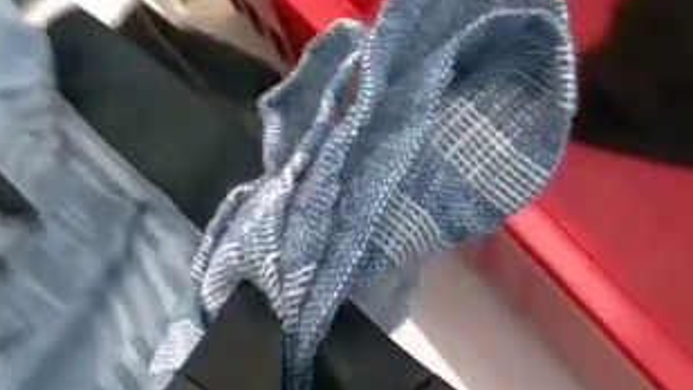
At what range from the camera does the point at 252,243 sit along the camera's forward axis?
99 millimetres

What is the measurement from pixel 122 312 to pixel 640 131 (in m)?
0.35

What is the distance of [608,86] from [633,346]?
27.0 centimetres

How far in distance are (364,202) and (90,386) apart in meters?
0.36

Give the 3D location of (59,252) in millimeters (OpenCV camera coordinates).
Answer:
(-173, 35, 413)

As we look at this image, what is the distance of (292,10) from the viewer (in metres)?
0.35

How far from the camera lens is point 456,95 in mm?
114

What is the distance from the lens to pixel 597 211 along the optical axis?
0.50m

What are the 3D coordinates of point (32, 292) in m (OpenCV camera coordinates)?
(-0.187, 0.058, 0.406)

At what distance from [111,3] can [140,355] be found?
1.209ft

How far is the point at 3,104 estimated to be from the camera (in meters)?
0.43

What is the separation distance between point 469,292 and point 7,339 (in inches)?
11.85

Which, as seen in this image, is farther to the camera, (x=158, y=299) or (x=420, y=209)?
(x=158, y=299)

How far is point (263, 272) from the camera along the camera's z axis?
0.10m

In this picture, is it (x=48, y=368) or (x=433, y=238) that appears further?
(x=48, y=368)

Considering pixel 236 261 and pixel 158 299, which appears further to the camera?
pixel 158 299

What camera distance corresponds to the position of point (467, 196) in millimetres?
114

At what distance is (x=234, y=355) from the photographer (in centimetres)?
7.7

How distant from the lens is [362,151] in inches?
4.20

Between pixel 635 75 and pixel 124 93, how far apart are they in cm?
33.5

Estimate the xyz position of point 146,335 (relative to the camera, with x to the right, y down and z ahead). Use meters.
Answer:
(-0.116, 0.082, 0.408)
